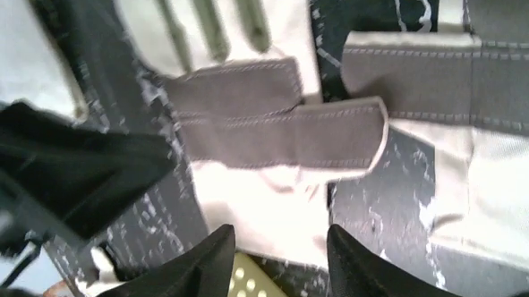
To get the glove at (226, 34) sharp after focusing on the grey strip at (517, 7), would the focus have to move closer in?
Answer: no
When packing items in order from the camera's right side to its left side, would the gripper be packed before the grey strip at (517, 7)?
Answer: no
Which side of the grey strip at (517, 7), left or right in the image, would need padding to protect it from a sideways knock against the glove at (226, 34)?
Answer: left
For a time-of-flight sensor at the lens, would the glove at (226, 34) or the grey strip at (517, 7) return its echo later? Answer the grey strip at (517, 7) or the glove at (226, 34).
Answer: the glove
